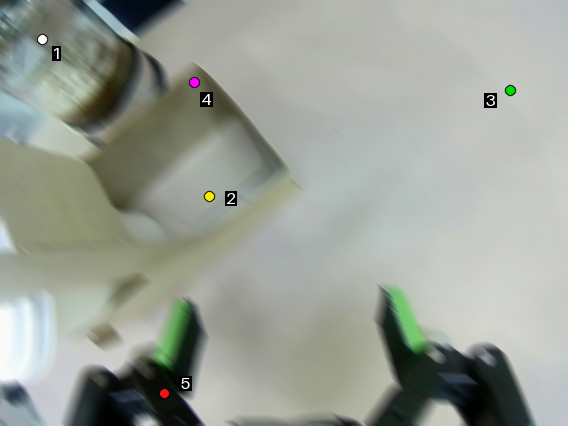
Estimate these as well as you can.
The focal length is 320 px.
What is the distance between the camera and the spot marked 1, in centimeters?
13.0 cm
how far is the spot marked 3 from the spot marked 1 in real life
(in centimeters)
36.3 cm
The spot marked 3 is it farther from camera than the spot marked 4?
Yes
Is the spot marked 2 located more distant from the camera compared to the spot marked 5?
Yes
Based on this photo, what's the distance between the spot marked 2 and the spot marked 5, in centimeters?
19.2 cm
